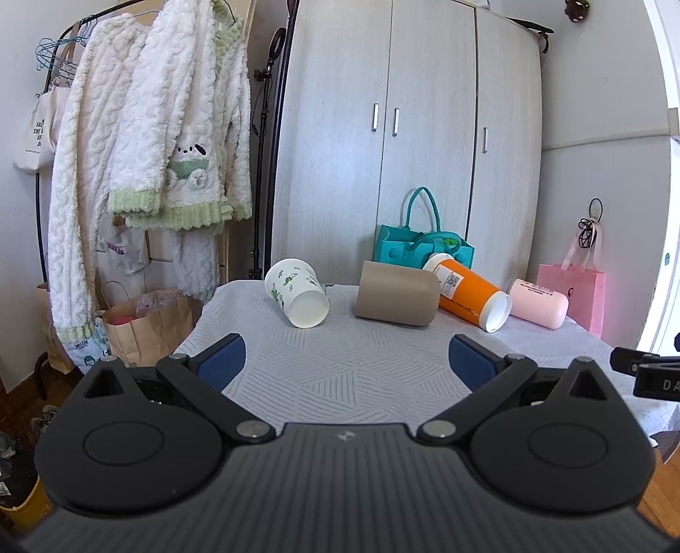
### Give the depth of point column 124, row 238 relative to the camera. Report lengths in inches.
It's 37.8 inches away.

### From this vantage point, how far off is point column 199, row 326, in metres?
Depth: 0.294 metres.

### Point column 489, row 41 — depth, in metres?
Point column 489, row 41 sits about 0.936 metres away.

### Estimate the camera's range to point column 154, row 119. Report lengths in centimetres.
48.5 centimetres from the camera.

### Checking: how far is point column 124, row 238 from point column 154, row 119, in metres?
Somewhere around 0.673 metres.

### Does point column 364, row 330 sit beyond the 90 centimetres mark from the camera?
No.

